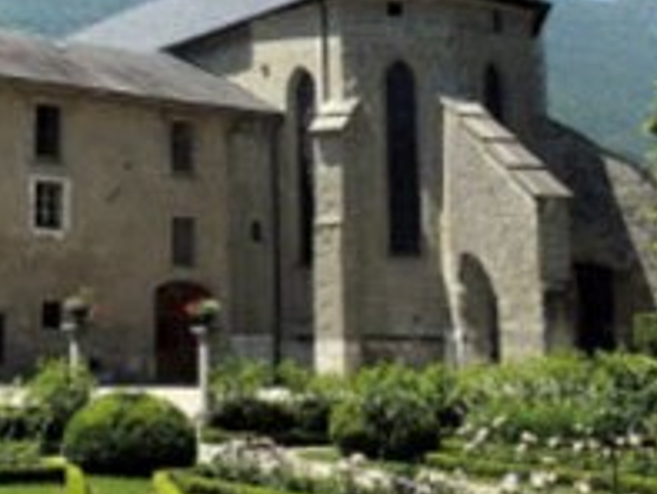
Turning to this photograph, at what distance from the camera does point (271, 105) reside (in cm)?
3444

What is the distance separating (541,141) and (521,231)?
6.72 m

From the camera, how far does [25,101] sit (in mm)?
30493

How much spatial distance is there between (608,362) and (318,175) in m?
11.2

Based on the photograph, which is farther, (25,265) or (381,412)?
(25,265)

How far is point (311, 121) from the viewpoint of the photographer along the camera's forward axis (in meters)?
33.5

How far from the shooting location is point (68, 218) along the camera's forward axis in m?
30.7

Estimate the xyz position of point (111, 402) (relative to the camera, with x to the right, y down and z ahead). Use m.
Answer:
(-2.99, 2.12, 16.94)

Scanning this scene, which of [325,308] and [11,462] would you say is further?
[325,308]

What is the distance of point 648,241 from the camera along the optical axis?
3361 cm

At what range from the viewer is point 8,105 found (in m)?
30.2

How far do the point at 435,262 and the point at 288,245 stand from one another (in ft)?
15.5

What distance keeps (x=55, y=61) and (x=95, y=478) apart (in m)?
18.7

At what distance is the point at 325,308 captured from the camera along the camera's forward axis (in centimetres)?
3172

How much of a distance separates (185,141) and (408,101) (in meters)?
6.16

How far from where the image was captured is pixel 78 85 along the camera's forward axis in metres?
30.7

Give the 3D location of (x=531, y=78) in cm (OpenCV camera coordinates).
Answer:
(574, -478, 3451)

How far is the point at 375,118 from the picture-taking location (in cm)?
3236

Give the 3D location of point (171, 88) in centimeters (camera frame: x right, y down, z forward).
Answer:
(-430, -435, 3318)

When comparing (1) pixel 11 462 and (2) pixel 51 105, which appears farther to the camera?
(2) pixel 51 105

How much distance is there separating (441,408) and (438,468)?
14.0 ft
